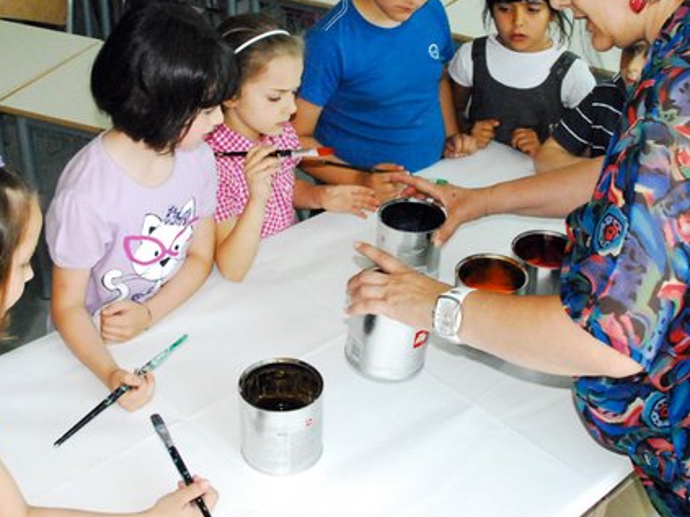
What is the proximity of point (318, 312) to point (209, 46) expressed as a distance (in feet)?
1.55

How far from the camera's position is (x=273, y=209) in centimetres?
188

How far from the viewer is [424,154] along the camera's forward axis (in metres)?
2.17

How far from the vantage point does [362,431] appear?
1278 mm

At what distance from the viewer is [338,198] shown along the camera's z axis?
5.89 ft

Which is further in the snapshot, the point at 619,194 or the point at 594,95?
the point at 594,95

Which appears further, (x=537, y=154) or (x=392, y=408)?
(x=537, y=154)

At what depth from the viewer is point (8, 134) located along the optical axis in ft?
13.3

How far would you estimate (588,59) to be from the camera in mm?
2737

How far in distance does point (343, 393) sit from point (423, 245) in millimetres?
314

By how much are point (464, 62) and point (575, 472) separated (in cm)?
133

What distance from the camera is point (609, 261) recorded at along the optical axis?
3.09 feet

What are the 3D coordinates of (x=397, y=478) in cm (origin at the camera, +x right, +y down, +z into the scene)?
(7, 29, 121)

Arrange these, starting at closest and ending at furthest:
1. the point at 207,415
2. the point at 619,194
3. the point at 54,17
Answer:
the point at 619,194, the point at 207,415, the point at 54,17

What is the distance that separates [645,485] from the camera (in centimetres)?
122

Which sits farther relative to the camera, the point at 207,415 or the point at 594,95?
the point at 594,95

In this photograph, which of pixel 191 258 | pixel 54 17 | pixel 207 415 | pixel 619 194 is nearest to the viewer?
pixel 619 194

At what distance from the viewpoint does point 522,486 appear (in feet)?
4.01

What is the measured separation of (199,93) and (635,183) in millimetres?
699

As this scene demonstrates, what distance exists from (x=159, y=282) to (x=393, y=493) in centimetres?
62

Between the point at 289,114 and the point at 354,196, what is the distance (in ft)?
0.70

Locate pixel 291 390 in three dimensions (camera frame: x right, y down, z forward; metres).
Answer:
(-0.07, 0.17, 1.20)

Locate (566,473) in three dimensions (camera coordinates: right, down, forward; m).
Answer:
(0.30, 0.29, 1.25)
